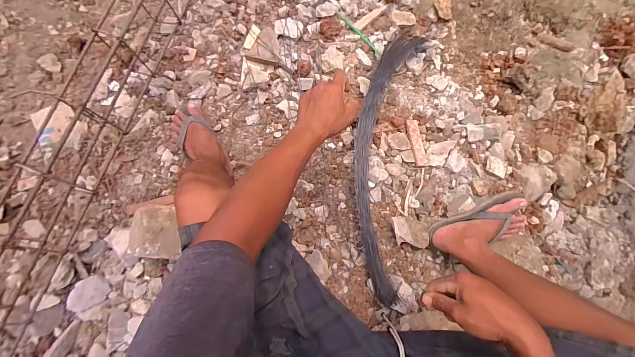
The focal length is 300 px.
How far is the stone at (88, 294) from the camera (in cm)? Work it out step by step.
Edge pixels: (66, 305), (109, 285)
Physical span ≈ 12.7 cm
Span in the image = √((109 - 66)² + (305 - 285)²) = 47 px
Depth = focal length · physical span / span in the image = 300 · 12.7 / 47 = 81.1 cm
